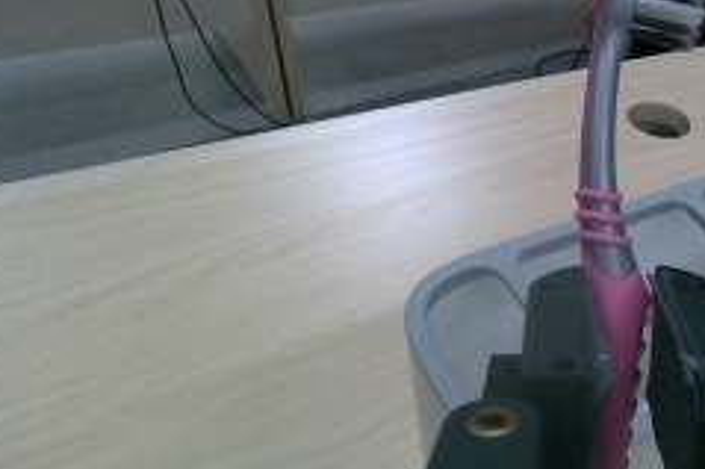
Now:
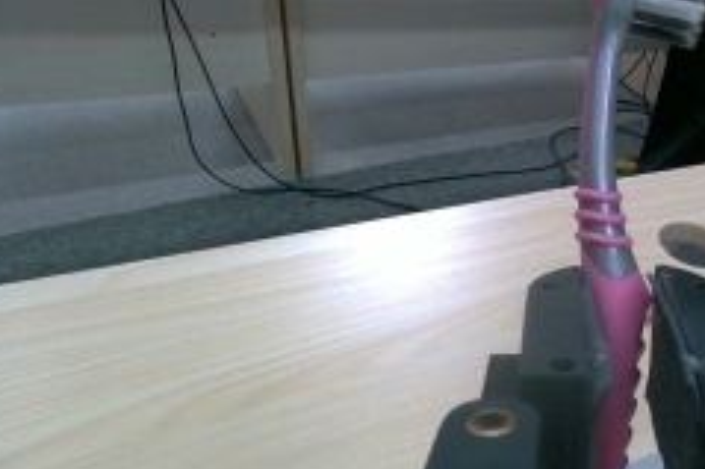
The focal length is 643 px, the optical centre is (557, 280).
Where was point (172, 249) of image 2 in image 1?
hidden
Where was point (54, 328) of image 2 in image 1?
[104, 206]
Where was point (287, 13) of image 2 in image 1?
out of view
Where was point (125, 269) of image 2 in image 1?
[156, 159]
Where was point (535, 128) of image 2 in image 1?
[521, 55]
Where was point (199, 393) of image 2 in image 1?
[233, 249]
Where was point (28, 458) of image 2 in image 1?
[103, 298]
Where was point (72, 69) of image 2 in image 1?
[58, 18]
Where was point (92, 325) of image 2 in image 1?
[136, 202]
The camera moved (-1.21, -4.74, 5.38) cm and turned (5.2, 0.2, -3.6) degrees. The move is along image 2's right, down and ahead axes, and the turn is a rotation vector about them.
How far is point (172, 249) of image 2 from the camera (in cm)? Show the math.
Match in image 1: hidden, so can't triangulate
Depth: about 125.9 cm
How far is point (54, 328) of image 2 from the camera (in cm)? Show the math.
Match in image 1: (104, 206)
Lens distortion: small
Corrected for the turn = (104, 206) rotated by (-5.2, -0.2, 3.6) degrees = (108, 236)
Shift in y = 236 - 328 = -92 px
Pixels from centre = 236 - 280 = -44 px
Depth = (focal length * move down - pixels from centre * move ahead) / shift = (643 * (-4.74) - (-44) * 5.38) / (-92) = (-3047.82 - (-236.72)) / (-92) = -2811.1 / (-92) = 30.6 cm
